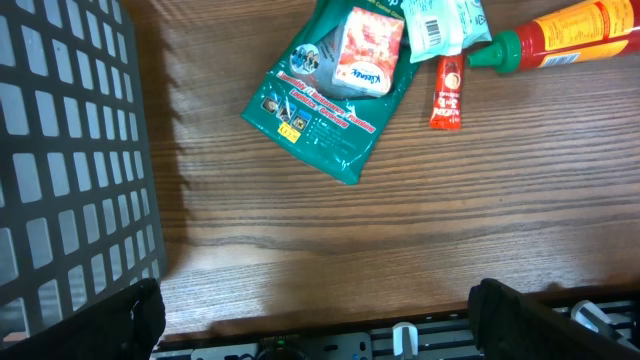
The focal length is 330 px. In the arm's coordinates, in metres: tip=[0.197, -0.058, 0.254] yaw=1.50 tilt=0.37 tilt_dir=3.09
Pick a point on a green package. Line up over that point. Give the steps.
Green package: at (325, 100)
Going straight down, the gripper lands at: (321, 190)
Error right in the image ≈ 0.003 m
Error up in the image ≈ 0.094 m
Image right, in the arm's axes = (cos(yaw), sin(yaw)) = (cos(1.50), sin(1.50)) = (0.071, 0.997)
Image up, in the arm's axes = (-sin(yaw), cos(yaw)) = (-0.997, 0.071)
Move = error right × image right + error up × image up = 0.003 × (0.071, 0.997) + 0.094 × (-0.997, 0.071) = (-0.094, 0.010) m
Goal = tip + move = (0.197, -0.058) + (-0.094, 0.010) = (0.103, -0.048) m
Distance to move = √((-0.094)² + 0.010²) = 0.095 m
Lined up before moving (within 0.02 m)? 0.095 ≥ 0.02, so no
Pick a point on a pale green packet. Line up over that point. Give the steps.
Pale green packet: at (447, 26)
Going straight down, the gripper lands at: (321, 190)
Error right in the image ≈ 0.120 m
Error up in the image ≈ 0.165 m
Image right, in the arm's axes = (cos(yaw), sin(yaw)) = (cos(1.50), sin(1.50)) = (0.071, 0.997)
Image up, in the arm's axes = (-sin(yaw), cos(yaw)) = (-0.997, 0.071)
Move = error right × image right + error up × image up = 0.120 × (0.071, 0.997) + 0.165 × (-0.997, 0.071) = (-0.156, 0.131) m
Goal = tip + move = (0.197, -0.058) + (-0.156, 0.131) = (0.041, 0.073) m
Distance to move = √((-0.156)² + 0.131²) = 0.204 m
Lined up before moving (within 0.02 m)? 0.204 ≥ 0.02, so no
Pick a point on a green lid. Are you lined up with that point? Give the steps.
Green lid: at (501, 55)
Going straight down, the gripper lands at: (321, 190)
Error right in the image ≈ 0.177 m
Error up in the image ≈ 0.140 m
Image right, in the arm's axes = (cos(yaw), sin(yaw)) = (cos(1.50), sin(1.50)) = (0.071, 0.997)
Image up, in the arm's axes = (-sin(yaw), cos(yaw)) = (-0.997, 0.071)
Move = error right × image right + error up × image up = 0.177 × (0.071, 0.997) + 0.140 × (-0.997, 0.071) = (-0.127, 0.186) m
Goal = tip + move = (0.197, -0.058) + (-0.127, 0.186) = (0.070, 0.128) m
Distance to move = √((-0.127)² + 0.186²) = 0.225 m
Lined up (within 0.02 m)? 0.225 ≥ 0.02, so no
